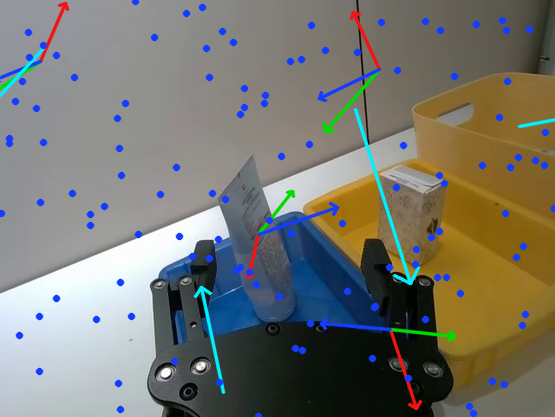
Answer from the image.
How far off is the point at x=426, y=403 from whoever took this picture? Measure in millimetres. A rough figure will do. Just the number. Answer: 97
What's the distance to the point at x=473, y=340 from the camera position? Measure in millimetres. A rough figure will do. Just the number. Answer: 228
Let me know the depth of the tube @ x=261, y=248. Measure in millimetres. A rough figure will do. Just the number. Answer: 272
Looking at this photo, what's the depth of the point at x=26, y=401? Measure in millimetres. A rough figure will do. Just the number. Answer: 312
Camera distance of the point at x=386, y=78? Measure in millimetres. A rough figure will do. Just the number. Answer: 591
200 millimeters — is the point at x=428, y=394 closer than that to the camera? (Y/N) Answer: Y.
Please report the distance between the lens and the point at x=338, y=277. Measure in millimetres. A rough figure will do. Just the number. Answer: 315
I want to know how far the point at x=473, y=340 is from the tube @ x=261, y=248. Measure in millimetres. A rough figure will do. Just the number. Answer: 162
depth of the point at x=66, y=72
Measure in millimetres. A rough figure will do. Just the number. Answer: 382
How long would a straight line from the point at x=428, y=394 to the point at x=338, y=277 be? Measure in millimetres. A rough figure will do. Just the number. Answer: 217
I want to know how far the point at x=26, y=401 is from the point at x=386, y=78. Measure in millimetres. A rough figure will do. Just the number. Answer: 646
